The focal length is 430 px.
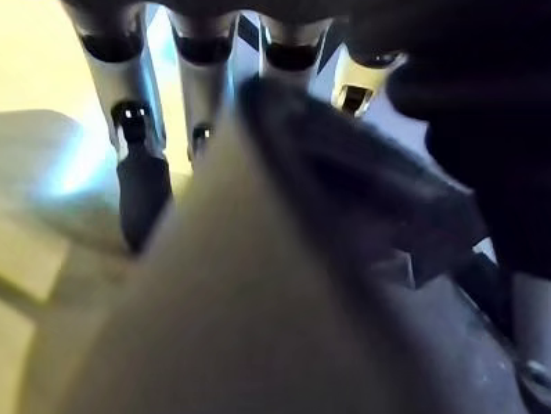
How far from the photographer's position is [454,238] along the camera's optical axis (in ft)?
0.24

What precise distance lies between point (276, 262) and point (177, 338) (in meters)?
0.02

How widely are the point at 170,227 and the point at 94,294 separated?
0.02 metres

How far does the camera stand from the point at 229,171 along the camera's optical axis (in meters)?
0.08

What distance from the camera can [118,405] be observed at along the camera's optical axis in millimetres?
62

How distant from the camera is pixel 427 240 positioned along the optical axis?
0.07m

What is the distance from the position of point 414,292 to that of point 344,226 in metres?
0.01

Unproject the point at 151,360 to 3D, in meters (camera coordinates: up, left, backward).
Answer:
(-0.024, 0.019, -0.064)

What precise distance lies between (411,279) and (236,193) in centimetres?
3.3

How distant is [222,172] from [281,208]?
14 mm

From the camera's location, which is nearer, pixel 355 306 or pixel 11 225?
pixel 355 306

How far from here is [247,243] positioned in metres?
0.07

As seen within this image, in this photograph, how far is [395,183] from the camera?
0.07 m

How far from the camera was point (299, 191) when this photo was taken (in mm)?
71

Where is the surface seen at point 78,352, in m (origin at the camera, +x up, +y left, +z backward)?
(-0.025, 0.034, -0.070)

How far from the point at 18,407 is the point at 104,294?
26mm

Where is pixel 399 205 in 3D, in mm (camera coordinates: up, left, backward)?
(0, -20, -73)

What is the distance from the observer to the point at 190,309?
66mm

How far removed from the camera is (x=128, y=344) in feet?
0.22
